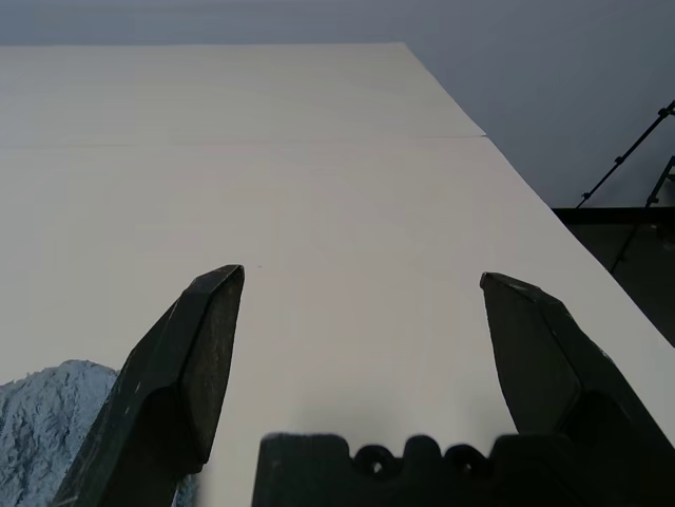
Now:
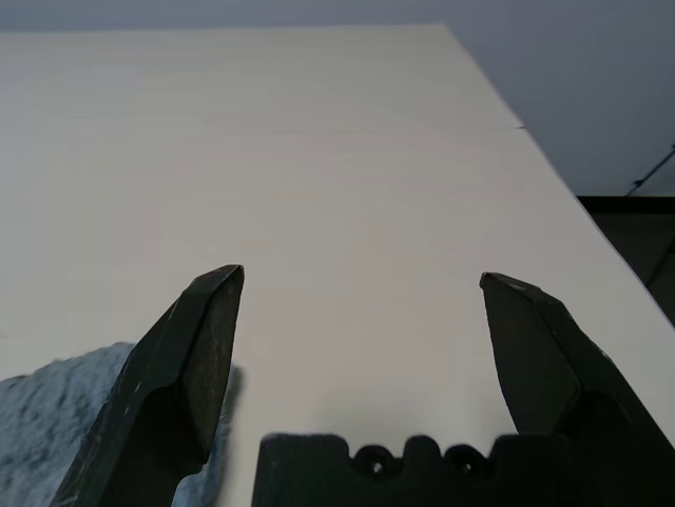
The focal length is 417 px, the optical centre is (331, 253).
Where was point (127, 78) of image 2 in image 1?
[81, 92]
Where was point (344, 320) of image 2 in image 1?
[323, 327]
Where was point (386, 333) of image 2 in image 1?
[368, 337]
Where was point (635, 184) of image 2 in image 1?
[584, 196]
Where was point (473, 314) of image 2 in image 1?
[455, 314]
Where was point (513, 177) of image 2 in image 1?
[481, 182]
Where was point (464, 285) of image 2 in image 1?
[444, 286]
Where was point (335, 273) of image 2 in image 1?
[311, 279]
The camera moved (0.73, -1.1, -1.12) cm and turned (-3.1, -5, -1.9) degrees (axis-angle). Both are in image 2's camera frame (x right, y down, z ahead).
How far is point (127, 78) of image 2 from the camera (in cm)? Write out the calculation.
In image 1: (81, 92)
Lens distortion: small
With the camera's turn undone = (81, 92) rotated by (3.1, 5, 1.9) degrees = (129, 66)
Shift in y = 66 - 78 = -12 px
Pixels from centre = 66 - 253 = -187 px
Depth = (focal length * move down - pixels from centre * move ahead) / shift = (417 * (-1.1) - (-187) * (-1.12)) / (-12) = (-458.7 - 209.44) / (-12) = -668.14 / (-12) = 55.7 cm
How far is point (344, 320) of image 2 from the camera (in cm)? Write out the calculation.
In image 1: (323, 327)
Lens distortion: small
With the camera's turn undone = (323, 327) rotated by (3.1, 5, 1.9) degrees = (357, 304)
Shift in y = 304 - 320 = -16 px
Pixels from centre = 304 - 253 = 51 px
Depth = (focal length * move down - pixels from centre * move ahead) / shift = (417 * (-1.1) - 51 * (-1.12)) / (-16) = (-458.7 - (-57.12)) / (-16) = -401.58 / (-16) = 25.1 cm
